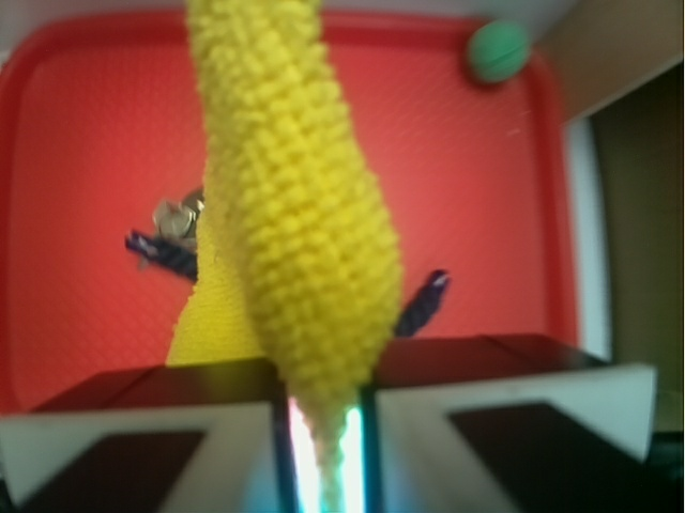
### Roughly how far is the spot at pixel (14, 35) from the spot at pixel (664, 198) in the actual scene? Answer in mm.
447 millimetres.

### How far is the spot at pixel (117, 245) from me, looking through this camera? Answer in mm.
224 millimetres.

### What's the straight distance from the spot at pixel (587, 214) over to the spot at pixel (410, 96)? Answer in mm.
161 millimetres.

